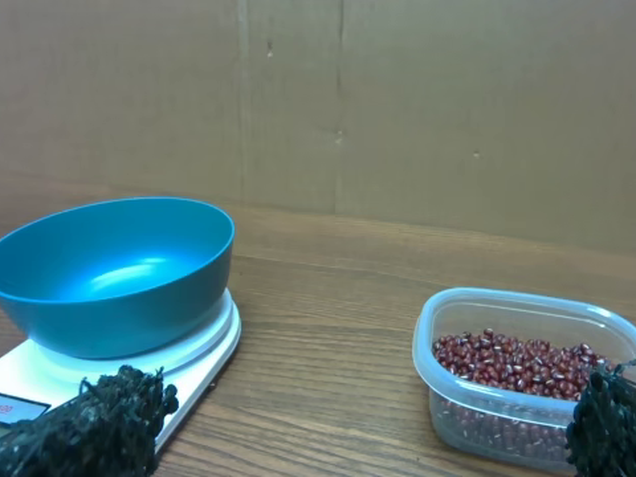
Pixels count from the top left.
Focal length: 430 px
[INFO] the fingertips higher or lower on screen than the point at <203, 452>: higher
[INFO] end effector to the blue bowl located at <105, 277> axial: 25.3 cm
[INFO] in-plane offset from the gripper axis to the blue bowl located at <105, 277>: 23.8 cm to the left, then 11.8 cm down
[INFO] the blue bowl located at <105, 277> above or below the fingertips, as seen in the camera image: above
